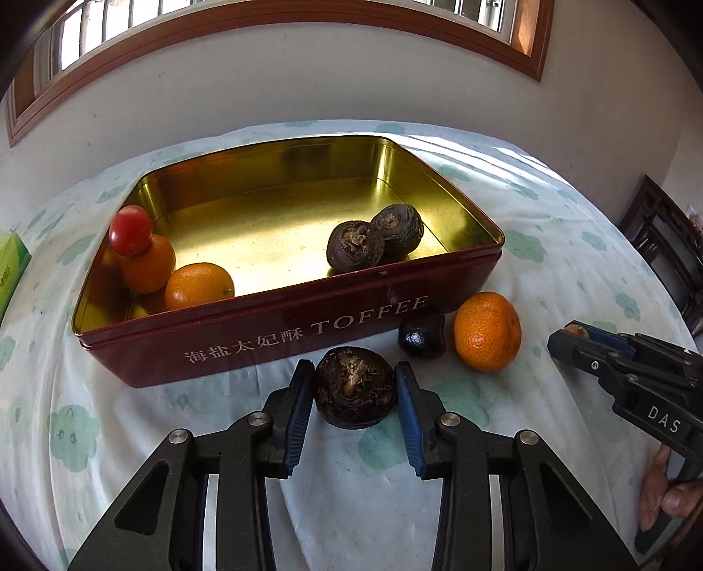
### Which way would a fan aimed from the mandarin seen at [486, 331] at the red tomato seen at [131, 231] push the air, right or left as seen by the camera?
Left

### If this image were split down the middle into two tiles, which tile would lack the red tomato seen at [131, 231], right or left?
Right

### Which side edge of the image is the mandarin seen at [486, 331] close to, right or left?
Right

